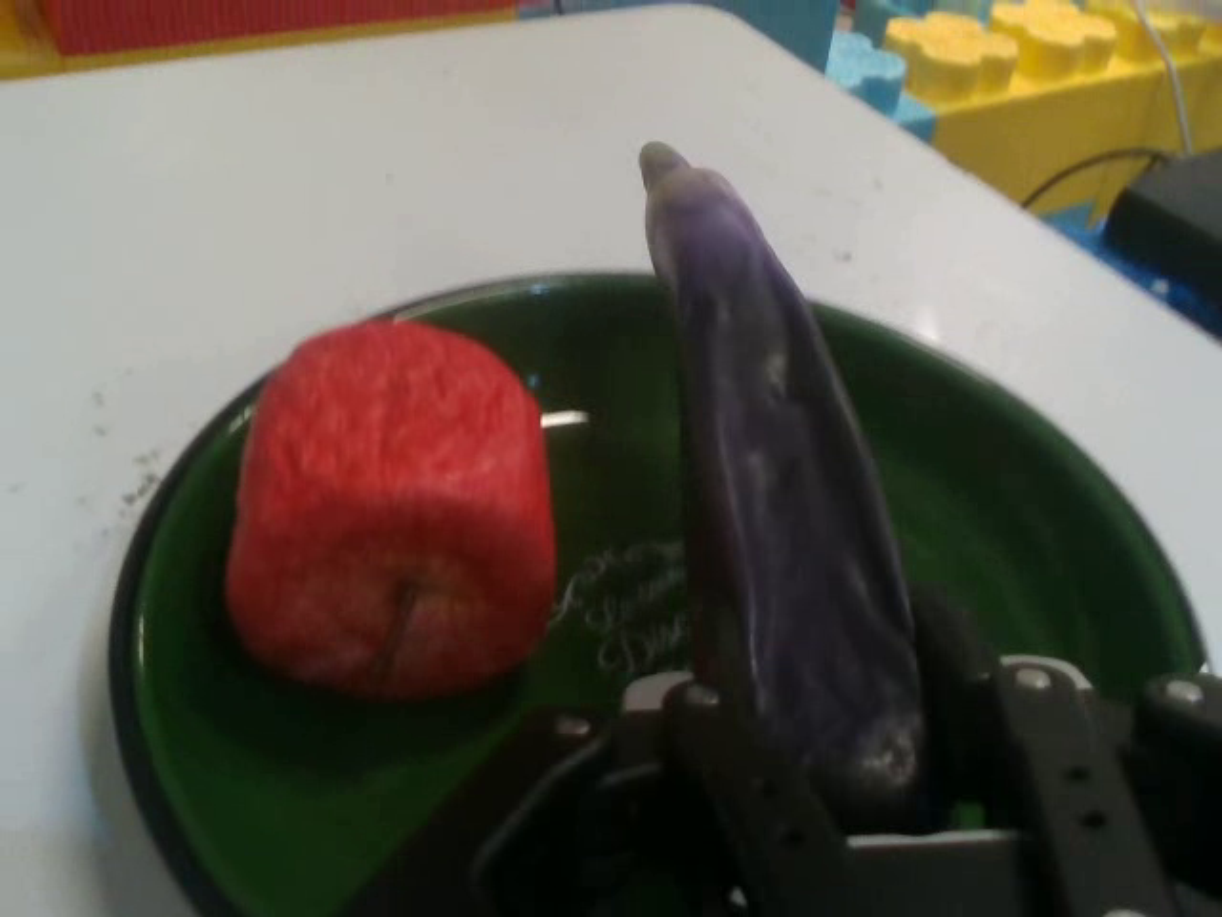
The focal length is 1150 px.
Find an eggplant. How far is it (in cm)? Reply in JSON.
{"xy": [795, 581], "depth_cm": 16.6}
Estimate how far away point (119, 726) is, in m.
0.207
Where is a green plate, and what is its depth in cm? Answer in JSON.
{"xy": [277, 788], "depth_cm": 22.8}
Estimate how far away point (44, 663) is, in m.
0.252
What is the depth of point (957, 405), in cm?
30.1
